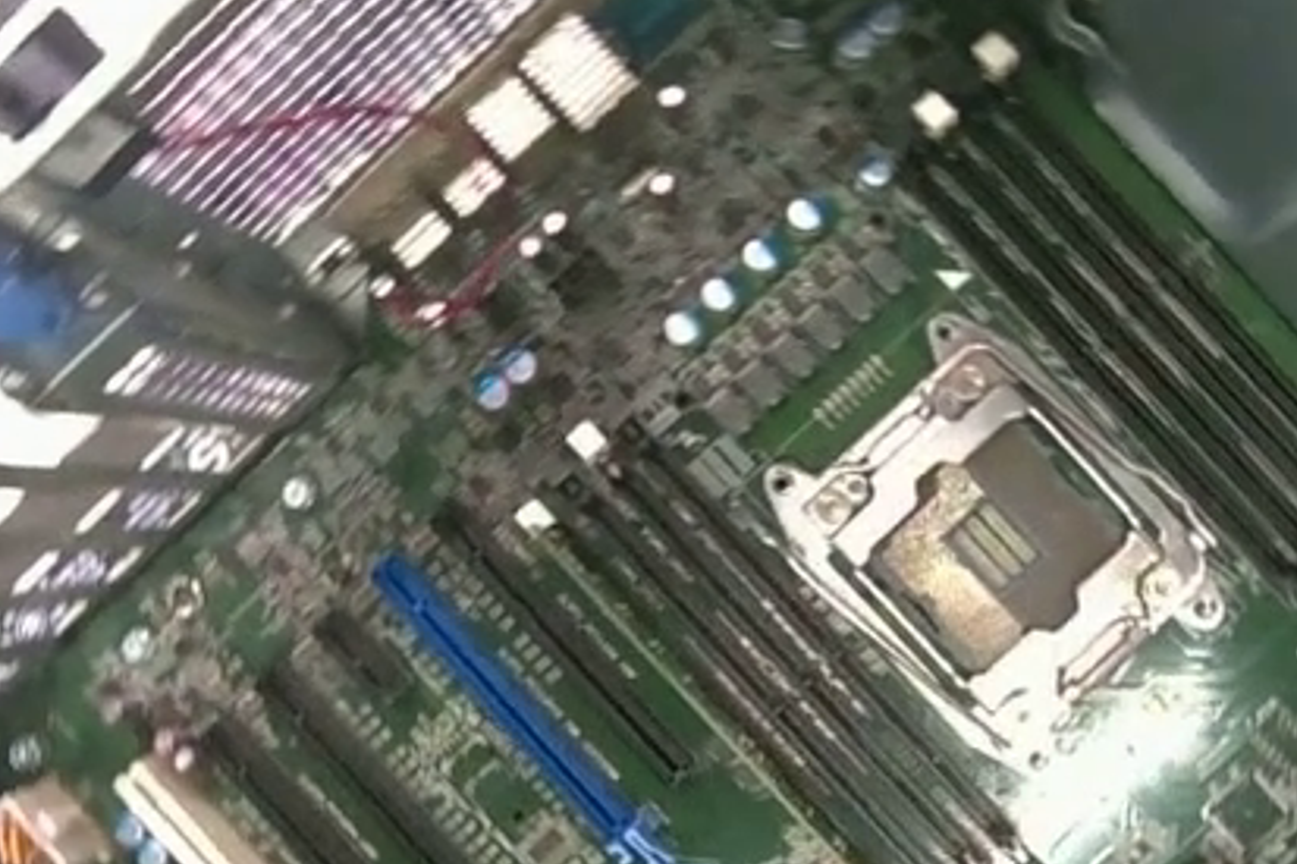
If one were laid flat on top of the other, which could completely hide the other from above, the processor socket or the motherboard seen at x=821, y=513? the motherboard
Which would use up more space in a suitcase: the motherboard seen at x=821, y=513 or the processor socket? the motherboard
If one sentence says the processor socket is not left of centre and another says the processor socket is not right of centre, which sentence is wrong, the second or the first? the second
